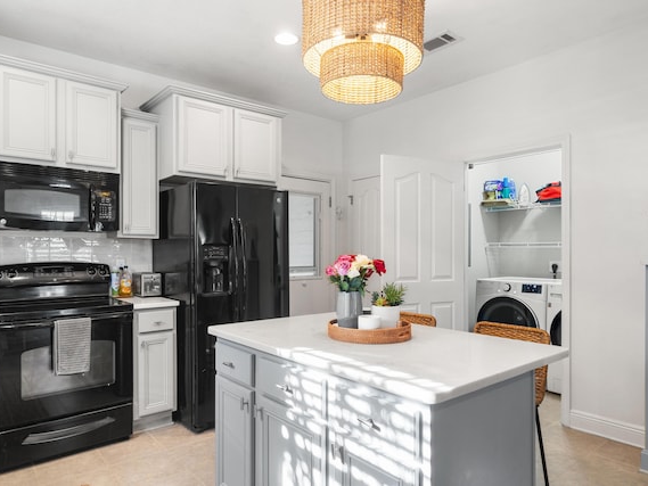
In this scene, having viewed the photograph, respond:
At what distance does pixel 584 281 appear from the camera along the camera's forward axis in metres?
3.26

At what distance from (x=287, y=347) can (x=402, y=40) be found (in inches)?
50.0

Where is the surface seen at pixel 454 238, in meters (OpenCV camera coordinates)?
(1.12, -0.04, 4.01)

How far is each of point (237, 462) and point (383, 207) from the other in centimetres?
224

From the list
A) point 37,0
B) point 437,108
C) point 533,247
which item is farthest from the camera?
point 533,247

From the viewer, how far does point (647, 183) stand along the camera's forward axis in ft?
9.75

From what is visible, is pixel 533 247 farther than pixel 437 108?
Yes

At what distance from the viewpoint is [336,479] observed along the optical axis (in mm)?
1579

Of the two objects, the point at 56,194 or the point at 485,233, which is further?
the point at 485,233

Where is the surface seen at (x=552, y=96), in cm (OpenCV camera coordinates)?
(167, -107, 343)

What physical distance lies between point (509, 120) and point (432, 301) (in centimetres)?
156

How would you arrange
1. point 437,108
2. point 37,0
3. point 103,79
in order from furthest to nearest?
1. point 437,108
2. point 103,79
3. point 37,0

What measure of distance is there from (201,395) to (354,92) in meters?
2.30

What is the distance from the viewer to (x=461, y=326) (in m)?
4.03

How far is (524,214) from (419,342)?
3.64 metres

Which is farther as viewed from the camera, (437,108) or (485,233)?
(485,233)

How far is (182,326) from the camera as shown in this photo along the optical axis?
3315 millimetres

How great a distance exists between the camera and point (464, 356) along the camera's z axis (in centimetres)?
169

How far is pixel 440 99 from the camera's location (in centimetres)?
420

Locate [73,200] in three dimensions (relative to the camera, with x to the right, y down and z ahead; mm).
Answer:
(-1688, -284, 3096)

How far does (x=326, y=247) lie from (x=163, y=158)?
6.73 ft

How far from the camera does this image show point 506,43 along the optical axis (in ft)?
10.8

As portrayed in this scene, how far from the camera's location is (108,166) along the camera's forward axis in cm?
320
